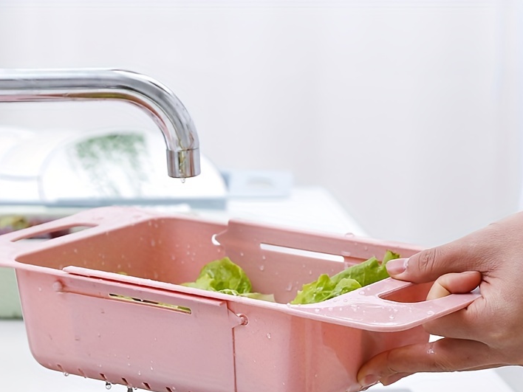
What distance separates the colander handle at x=385, y=308 from the pink plastic sink strainer at x=197, y=328? In centimeters, please.
Answer: They're about 11.5 centimetres apart.
